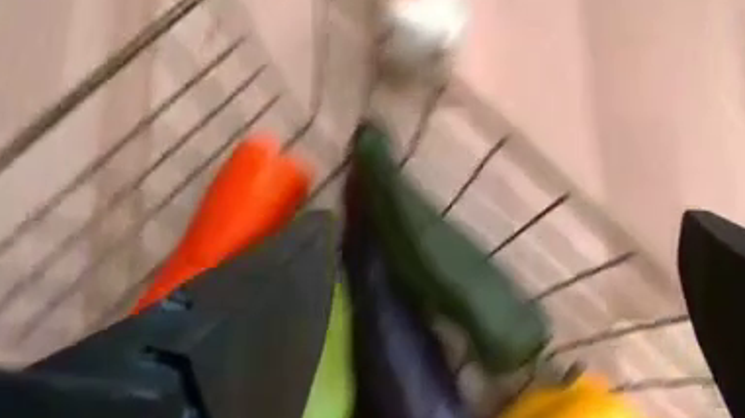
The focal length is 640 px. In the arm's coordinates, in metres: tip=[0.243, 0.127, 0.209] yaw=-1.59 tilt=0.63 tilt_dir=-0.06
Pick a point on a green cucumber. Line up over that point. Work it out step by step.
Green cucumber: pixel (444, 272)
Spot straight below the gripper: (467, 283)
Error right in the image ≈ -0.009 m
Error up in the image ≈ 0.005 m
Image right, in the arm's axes = (cos(yaw), sin(yaw)) = (cos(-1.59), sin(-1.59)) = (-0.019, -1.000)
Image up, in the arm's axes = (-sin(yaw), cos(yaw)) = (1.000, -0.019)
Move = error right × image right + error up × image up = -0.009 × (-0.019, -1.000) + 0.005 × (1.000, -0.019) = (0.005, 0.009) m
Target = tip + move = (0.243, 0.127) + (0.005, 0.009) = (0.248, 0.136) m
Distance to move = √(0.005² + 0.009²) = 0.010 m
Lined up before the move (within 0.02 m)? 0.010 < 0.02, so yes
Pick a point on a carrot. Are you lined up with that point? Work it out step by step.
Carrot: pixel (259, 190)
Spot straight below the gripper: (467, 283)
Error right in the image ≈ -0.094 m
Error up in the image ≈ 0.041 m
Image right, in the arm's axes = (cos(yaw), sin(yaw)) = (cos(-1.59), sin(-1.59)) = (-0.019, -1.000)
Image up, in the arm's axes = (-sin(yaw), cos(yaw)) = (1.000, -0.019)
Move = error right × image right + error up × image up = -0.094 × (-0.019, -1.000) + 0.041 × (1.000, -0.019) = (0.043, 0.093) m
Target = tip + move = (0.243, 0.127) + (0.043, 0.093) = (0.286, 0.220) m
Distance to move = √(0.043² + 0.093²) = 0.102 m
Lined up (within 0.02 m)? 0.102 ≥ 0.02, so no
